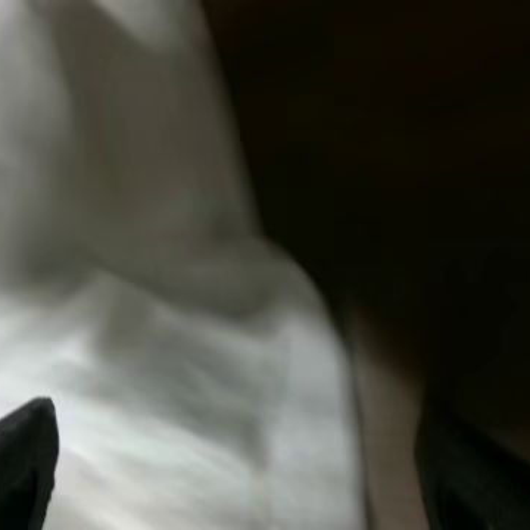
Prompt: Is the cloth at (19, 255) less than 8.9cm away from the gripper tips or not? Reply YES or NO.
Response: YES.

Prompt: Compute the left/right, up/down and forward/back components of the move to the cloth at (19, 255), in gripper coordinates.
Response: Left by 5.0cm, then up by 2.7cm, then forward by 2.9cm.

